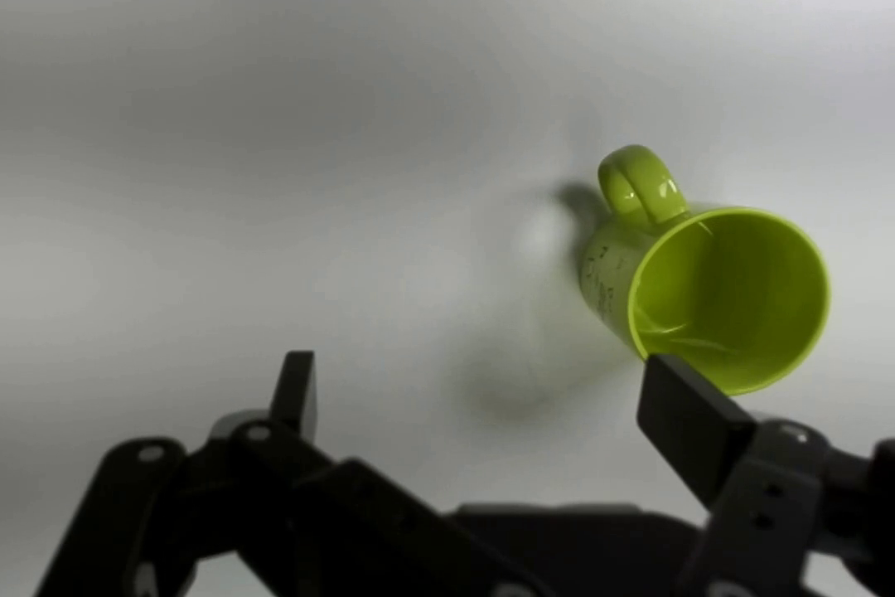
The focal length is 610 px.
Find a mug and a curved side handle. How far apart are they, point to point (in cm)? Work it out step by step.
Mug: at (705, 280), depth ≈ 33.2 cm
Curved side handle: at (639, 187), depth ≈ 28.2 cm
Offset in the image plane ≈ 7.2 cm
Depth offset = 33.2 - 28.2 = 5.0 cm
Distance = √(offset in the image plane² + depth offset²) = √(7.2² + 5.0²) = 8.8 cm
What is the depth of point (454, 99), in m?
0.35
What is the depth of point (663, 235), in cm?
26.2
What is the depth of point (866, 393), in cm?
36.2
